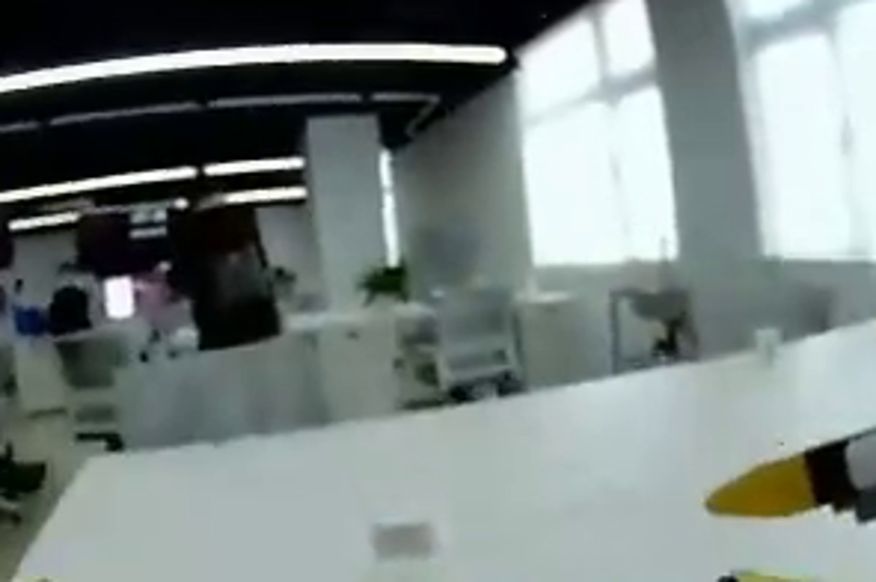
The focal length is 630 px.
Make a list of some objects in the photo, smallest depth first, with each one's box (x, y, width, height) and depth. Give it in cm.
1. office chair: [53, 330, 81, 121]; 272.9 cm
2. office chair: [609, 285, 89, 89]; 286.6 cm
3. office chair: [434, 288, 89, 113]; 347.4 cm
4. green potted plant: [359, 264, 51, 39]; 394.8 cm

